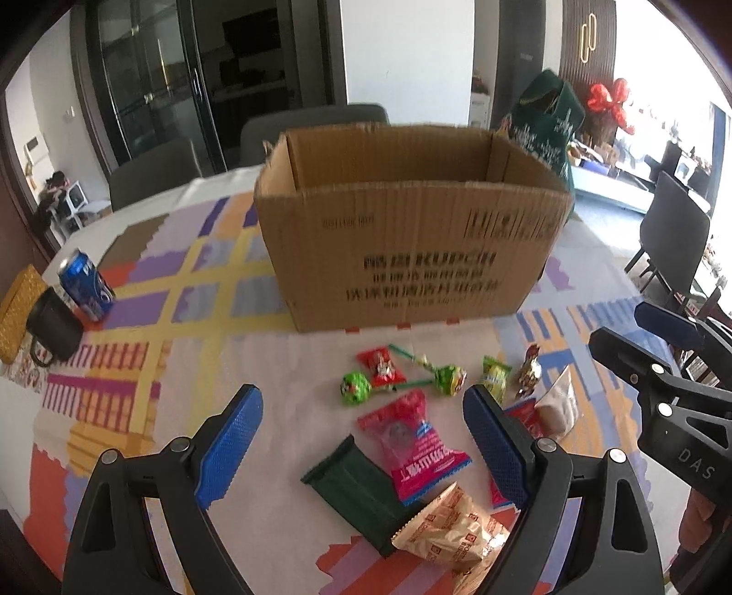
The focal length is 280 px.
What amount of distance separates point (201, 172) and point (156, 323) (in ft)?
1.969

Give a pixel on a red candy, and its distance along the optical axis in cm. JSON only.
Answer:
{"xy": [382, 366], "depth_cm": 23.0}

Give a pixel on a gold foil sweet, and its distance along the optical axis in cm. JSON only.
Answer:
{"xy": [530, 371], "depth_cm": 21.3}

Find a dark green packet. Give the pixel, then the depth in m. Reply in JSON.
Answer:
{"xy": [357, 490], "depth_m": 0.173}

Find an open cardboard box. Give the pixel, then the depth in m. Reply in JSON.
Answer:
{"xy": [412, 238], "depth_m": 0.183}

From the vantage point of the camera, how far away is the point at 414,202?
0.524ft

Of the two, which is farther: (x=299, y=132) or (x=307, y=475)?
(x=299, y=132)

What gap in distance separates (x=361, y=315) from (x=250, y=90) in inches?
133.57

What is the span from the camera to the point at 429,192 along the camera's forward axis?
0.154m

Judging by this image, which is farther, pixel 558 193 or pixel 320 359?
pixel 320 359

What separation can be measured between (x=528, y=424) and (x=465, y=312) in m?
0.122

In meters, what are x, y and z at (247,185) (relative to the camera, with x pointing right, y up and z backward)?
(-0.239, 0.262, -0.508)

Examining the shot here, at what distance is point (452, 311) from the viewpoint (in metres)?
0.257

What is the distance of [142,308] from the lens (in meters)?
0.307

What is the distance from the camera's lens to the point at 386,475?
181mm

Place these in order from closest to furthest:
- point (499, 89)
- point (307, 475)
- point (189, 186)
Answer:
point (307, 475)
point (189, 186)
point (499, 89)

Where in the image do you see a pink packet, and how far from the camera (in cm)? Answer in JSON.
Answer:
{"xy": [414, 446], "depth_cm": 18.2}

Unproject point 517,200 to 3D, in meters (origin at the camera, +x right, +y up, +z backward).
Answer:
(0.103, 0.074, -0.156)

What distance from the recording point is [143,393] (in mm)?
229

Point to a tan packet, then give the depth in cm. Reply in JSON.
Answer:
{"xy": [453, 531], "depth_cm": 13.2}

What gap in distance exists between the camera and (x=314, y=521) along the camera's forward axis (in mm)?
165

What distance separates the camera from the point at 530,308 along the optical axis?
279 millimetres

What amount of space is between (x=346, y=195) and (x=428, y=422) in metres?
0.180
